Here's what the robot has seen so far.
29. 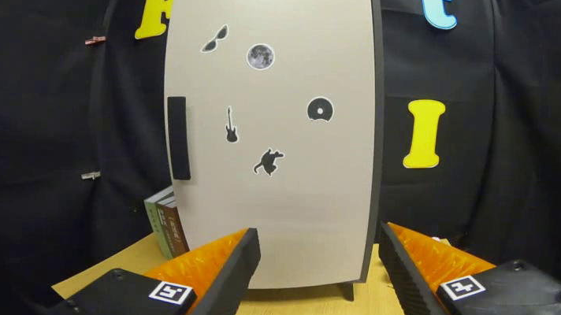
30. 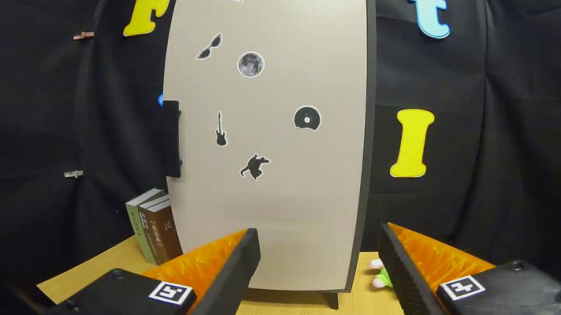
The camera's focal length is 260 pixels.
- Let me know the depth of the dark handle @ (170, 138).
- around 414 mm
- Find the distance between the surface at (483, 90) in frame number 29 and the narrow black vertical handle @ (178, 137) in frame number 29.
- around 1194 mm
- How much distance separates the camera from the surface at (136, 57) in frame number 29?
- around 1000 mm
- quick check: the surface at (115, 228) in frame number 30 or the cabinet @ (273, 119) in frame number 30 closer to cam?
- the cabinet @ (273, 119) in frame number 30
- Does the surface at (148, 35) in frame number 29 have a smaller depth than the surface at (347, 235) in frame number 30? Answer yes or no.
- no
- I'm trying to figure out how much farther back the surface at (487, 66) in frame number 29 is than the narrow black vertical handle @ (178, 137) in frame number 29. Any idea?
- around 438 mm
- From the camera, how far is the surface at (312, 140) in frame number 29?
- around 410 mm
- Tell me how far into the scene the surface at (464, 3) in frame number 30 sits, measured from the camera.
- around 789 mm
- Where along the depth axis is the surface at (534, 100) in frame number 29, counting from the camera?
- around 627 mm
